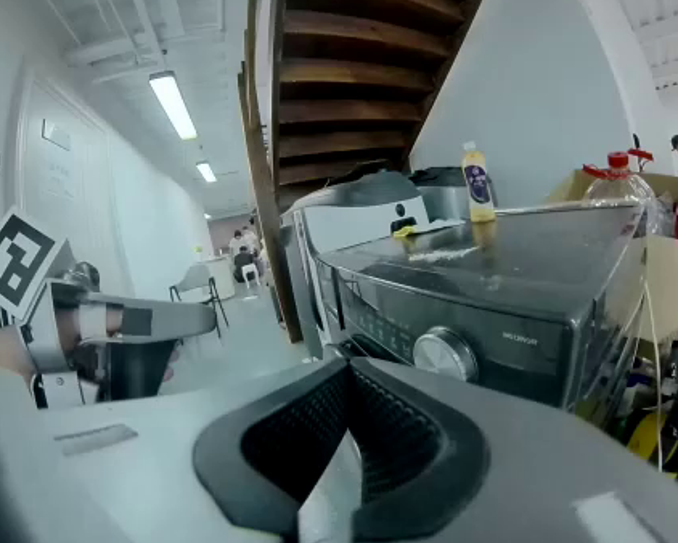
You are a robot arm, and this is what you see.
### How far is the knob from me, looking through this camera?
0.6 feet

